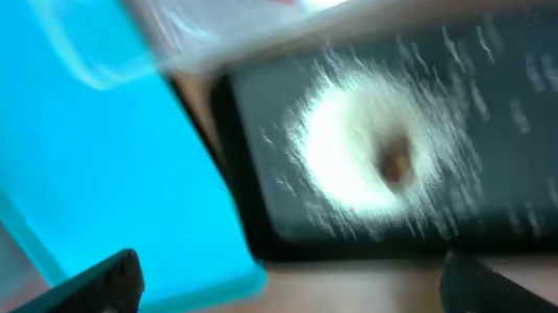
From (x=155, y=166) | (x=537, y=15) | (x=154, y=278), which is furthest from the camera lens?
(x=154, y=278)

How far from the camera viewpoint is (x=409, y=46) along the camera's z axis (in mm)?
245

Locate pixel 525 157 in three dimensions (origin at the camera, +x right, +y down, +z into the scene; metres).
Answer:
(0.190, 0.001, 0.253)

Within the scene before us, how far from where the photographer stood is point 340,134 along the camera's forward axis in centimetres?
28.4

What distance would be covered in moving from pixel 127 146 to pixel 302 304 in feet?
0.814

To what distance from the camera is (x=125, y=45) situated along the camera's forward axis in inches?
12.07

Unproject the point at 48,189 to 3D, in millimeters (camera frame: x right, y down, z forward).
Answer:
(-268, 39, 400)

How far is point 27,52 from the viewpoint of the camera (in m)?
0.338

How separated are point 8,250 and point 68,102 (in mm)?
230

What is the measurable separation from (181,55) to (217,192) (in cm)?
13.5

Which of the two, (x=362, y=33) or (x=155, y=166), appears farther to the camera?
(x=155, y=166)

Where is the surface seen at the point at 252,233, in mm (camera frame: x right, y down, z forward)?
(-26, 76, 338)

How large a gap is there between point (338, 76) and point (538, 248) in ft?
0.709

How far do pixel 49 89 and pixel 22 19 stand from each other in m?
0.069

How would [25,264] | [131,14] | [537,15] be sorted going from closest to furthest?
[537,15]
[131,14]
[25,264]

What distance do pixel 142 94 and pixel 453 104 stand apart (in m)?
0.273

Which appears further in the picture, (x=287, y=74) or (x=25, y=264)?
(x=25, y=264)

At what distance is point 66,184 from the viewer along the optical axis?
390mm

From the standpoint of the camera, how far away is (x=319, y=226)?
12.74 inches

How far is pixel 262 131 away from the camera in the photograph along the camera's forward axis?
30.4 cm

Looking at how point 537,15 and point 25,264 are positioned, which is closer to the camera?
point 537,15

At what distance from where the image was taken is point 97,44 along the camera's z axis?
31.4cm

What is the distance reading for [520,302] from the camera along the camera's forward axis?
0.064 meters
